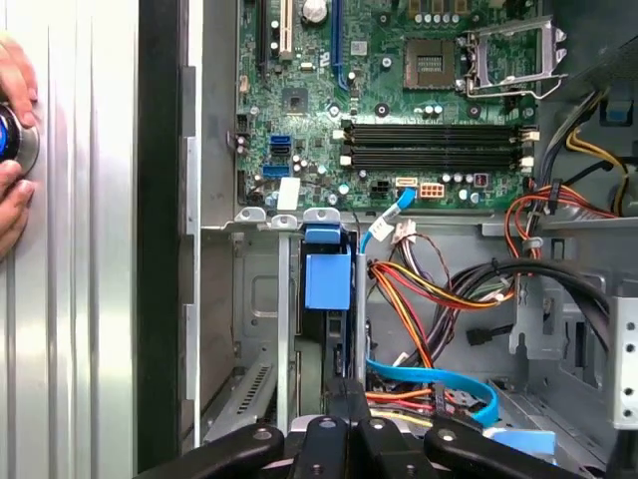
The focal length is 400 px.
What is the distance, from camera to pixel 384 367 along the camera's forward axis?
0.234 m

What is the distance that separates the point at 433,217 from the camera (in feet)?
1.086

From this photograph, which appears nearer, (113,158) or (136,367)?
(136,367)

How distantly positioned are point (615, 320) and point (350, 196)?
0.197 meters

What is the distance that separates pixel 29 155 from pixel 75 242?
0.086m

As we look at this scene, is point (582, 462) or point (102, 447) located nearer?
point (582, 462)

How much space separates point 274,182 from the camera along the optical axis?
0.324 meters

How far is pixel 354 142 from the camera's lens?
316mm

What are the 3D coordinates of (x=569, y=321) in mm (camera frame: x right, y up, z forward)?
(209, -64, 325)

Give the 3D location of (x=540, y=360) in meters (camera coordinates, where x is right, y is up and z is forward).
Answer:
(0.173, -0.090, 0.305)

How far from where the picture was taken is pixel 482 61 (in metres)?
0.310

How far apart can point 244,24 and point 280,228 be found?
8.99 inches

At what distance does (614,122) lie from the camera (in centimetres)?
32.2

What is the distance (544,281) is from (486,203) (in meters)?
0.078

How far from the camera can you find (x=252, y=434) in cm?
10.7

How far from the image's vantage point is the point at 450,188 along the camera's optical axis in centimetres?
31.9

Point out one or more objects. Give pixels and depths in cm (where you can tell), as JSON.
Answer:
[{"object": "disk", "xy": [328, 289], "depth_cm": 18.7}, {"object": "flat blue ribbon cable", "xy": [427, 375]}, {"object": "green motherboard", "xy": [399, 110], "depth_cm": 32.1}]

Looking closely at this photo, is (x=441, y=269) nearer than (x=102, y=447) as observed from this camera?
Yes
